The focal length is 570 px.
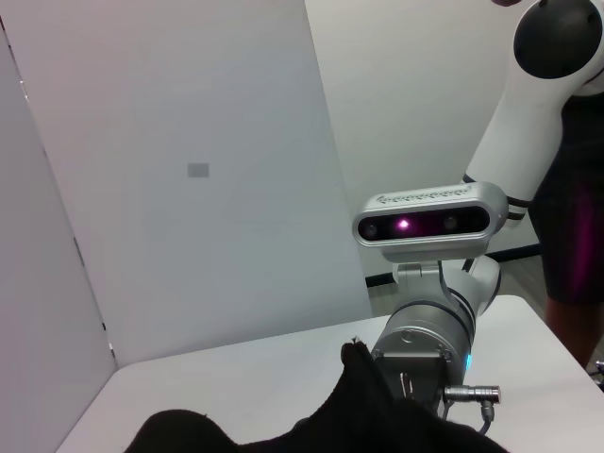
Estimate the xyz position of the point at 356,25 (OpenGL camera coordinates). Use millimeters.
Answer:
(252, 856, -2419)

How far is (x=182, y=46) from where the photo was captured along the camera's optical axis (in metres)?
0.79

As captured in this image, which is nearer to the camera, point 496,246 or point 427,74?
point 427,74

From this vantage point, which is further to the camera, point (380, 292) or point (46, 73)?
point (380, 292)

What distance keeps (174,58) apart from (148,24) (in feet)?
0.17

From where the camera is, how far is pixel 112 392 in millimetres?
801

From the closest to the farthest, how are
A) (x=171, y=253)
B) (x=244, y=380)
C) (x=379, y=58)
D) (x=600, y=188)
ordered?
(x=244, y=380) < (x=171, y=253) < (x=600, y=188) < (x=379, y=58)

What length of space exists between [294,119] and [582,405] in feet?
1.64

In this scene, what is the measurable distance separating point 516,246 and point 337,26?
1540 mm

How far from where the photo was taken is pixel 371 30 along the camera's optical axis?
242.9 cm

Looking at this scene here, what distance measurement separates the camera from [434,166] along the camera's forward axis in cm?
264.2

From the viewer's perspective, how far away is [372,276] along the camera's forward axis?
10.191 feet

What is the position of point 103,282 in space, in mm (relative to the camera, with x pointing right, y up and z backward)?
(-285, -79, -855)

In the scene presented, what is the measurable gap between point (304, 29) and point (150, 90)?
0.746 ft

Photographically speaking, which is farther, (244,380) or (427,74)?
(427,74)

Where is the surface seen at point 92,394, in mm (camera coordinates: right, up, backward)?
(-279, -227, -793)

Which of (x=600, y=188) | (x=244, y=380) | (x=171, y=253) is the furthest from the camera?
(x=600, y=188)

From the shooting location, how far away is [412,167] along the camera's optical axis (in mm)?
2639

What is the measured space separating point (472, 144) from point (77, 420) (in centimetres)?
224.7

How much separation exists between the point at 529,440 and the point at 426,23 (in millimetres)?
2223

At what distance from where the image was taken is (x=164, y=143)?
81.4cm

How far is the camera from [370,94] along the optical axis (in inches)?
99.03

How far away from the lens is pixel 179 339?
878mm
